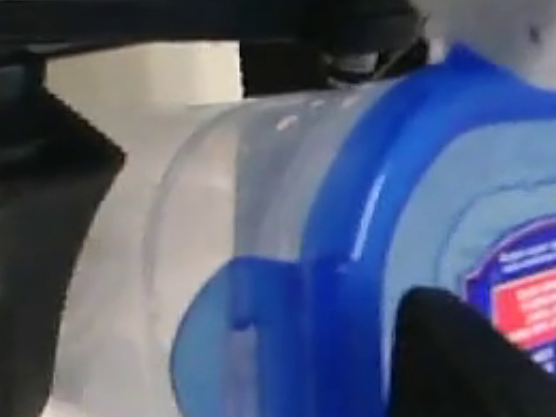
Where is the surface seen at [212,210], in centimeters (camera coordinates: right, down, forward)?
(-1.0, 0.0, 15.6)

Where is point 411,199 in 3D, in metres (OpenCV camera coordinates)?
(0.017, -0.001, 0.139)

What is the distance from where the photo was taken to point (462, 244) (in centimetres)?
14.6

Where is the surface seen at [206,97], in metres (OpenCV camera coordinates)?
(-0.022, -0.034, 0.323)

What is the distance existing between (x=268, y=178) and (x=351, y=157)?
15 mm

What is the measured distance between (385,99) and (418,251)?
0.020 meters

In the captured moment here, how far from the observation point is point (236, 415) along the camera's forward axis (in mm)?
142

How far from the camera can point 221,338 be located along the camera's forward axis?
0.145m

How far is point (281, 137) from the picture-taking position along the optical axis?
152 mm

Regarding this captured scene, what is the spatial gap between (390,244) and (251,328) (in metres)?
0.021

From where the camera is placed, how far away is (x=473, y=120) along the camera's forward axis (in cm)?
14.5

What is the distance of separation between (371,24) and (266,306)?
0.057m

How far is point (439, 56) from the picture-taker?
0.149m

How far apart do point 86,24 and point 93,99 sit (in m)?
0.143

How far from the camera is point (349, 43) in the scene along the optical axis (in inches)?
6.73

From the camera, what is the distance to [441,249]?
0.471 ft

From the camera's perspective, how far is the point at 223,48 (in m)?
0.325
